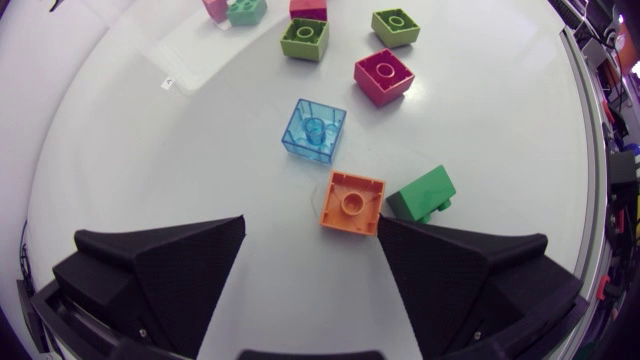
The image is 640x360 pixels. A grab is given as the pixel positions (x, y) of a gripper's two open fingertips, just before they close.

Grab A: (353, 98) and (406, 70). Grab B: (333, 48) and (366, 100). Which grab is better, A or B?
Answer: A

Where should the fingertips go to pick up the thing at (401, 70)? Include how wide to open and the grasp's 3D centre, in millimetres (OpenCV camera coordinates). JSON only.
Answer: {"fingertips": [[338, 105], [417, 66]], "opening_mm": 80, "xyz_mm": [54, -61, 159]}

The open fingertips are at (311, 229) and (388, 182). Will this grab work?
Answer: No

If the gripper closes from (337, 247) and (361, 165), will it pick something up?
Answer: Yes

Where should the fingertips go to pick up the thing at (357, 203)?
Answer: [[342, 251], [359, 162]]

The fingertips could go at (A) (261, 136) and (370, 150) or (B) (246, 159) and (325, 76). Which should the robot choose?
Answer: A

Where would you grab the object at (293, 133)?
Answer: [[279, 126], [355, 148]]

